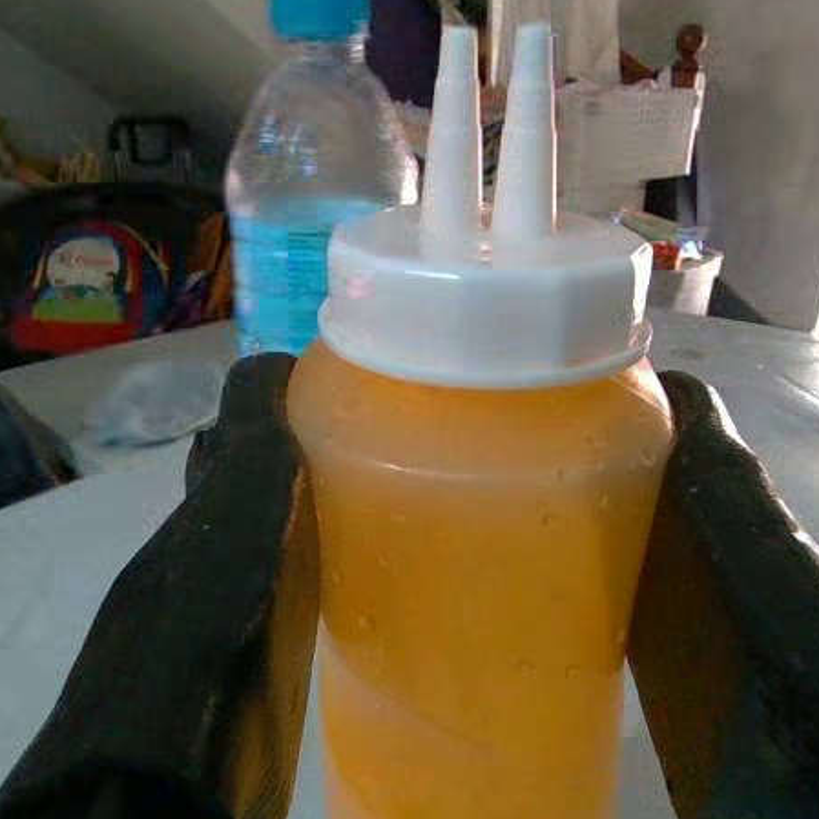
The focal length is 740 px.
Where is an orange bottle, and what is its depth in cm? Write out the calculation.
Location: (480, 409)
Opposite edges: (303, 448), (668, 412)
Size in pixels = √((668 - 303)² + (448 - 412)²) = 367 px
Real size ≈ 3.6 cm
Depth = focal length · real size / size in pixels = 740 · 3.6 / 367 = 7.3 cm
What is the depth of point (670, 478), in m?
0.07
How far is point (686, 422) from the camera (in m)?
0.08
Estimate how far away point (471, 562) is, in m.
0.07
